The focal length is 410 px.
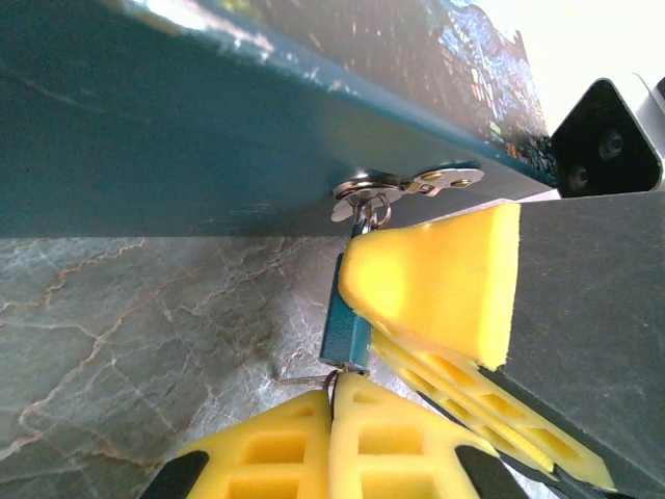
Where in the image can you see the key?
[329, 377]

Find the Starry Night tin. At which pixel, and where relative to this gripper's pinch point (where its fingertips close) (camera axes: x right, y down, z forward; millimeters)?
[155, 136], offset (-24, -50, -40)

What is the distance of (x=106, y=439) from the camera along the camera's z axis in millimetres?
85

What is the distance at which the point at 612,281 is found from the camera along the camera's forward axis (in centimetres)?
7.6

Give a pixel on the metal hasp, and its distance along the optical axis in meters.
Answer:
[406, 186], 0.097 meters

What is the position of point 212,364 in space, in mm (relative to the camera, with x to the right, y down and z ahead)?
(-30, 30, 108)

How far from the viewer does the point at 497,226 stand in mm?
81

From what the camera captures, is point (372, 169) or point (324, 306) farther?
point (324, 306)

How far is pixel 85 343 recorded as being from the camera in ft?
0.283

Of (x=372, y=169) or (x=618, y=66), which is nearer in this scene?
(x=372, y=169)

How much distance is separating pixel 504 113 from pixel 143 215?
0.304 ft

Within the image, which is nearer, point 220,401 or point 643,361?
point 643,361

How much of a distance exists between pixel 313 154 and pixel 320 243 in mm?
84

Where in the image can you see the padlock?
(345, 333)

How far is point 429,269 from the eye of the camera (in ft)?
0.275

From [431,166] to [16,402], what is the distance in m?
0.094

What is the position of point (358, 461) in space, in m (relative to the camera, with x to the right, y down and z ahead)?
(0.005, 0.031, 0.061)

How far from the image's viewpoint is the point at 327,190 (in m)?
0.093

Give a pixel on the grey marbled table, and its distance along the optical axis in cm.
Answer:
[125,333], 9.3 cm

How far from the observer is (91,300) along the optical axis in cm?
8.9

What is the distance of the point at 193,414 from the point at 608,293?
0.095 meters

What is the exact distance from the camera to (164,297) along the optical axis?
102mm
